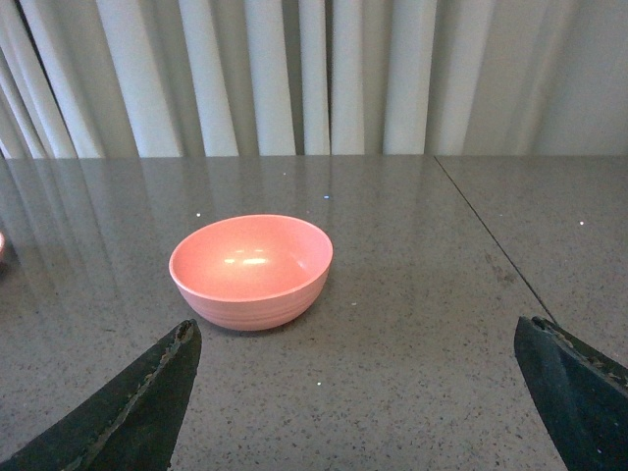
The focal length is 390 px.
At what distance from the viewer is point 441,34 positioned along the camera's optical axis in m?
0.64

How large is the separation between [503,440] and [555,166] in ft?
1.86

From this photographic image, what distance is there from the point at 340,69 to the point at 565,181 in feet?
1.31

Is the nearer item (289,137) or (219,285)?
(219,285)

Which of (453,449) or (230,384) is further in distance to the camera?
(230,384)

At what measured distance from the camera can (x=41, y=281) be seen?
38.7 cm

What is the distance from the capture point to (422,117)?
0.69 metres

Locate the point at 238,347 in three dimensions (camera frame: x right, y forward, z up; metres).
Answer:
(-0.059, 0.307, -0.085)

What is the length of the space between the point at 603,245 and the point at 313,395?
14.99 inches

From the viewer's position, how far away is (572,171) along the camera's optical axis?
0.64 m

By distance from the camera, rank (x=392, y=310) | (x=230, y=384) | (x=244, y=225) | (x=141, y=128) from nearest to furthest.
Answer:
(x=230, y=384) < (x=392, y=310) < (x=244, y=225) < (x=141, y=128)

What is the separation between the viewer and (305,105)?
2.223ft

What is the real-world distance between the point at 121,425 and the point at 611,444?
8.8cm

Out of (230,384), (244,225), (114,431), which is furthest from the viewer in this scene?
(244,225)

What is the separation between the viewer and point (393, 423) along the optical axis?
248 mm

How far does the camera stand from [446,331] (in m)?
0.32

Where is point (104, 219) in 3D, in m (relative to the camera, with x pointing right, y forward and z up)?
(-0.275, 0.508, 0.027)

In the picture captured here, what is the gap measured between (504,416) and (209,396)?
0.20 meters

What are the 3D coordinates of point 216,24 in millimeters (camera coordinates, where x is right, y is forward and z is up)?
(-159, 627, 350)

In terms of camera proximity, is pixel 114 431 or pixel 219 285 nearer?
pixel 114 431

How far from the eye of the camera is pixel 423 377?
0.28 meters

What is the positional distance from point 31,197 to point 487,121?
0.77 meters

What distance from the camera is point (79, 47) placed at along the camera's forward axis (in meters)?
0.66
